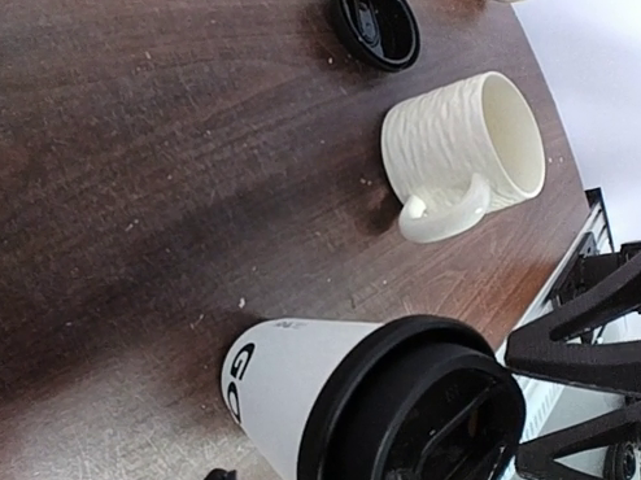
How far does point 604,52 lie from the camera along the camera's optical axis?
0.55m

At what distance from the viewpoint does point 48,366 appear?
15.8 cm

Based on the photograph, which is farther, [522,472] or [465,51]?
[465,51]

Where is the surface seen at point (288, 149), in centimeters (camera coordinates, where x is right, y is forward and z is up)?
(-1.9, 25.8, 5.4)

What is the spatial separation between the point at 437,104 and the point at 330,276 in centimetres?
13.3

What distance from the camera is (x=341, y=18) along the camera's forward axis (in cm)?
28.3

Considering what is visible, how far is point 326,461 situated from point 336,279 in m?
0.16

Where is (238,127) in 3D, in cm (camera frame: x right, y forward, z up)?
(-4.6, 23.8, 6.4)

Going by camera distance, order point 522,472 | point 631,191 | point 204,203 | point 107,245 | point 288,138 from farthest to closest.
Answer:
point 631,191, point 288,138, point 204,203, point 107,245, point 522,472

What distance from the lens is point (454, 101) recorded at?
10.24 inches

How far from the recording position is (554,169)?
0.53 m

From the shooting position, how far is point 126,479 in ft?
0.55

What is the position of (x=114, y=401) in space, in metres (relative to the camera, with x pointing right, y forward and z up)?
(-0.093, 0.173, -0.072)

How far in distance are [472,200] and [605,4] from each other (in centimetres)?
55.4

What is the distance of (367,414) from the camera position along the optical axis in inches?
4.30

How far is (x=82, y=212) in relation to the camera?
0.18 metres

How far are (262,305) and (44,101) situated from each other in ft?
0.51

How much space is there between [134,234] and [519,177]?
0.852 ft

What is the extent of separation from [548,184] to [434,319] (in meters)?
0.46

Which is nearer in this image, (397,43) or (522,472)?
(522,472)

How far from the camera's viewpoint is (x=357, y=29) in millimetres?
310

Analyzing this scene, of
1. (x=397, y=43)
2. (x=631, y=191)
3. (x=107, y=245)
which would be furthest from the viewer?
(x=631, y=191)

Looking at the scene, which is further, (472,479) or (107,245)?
(107,245)
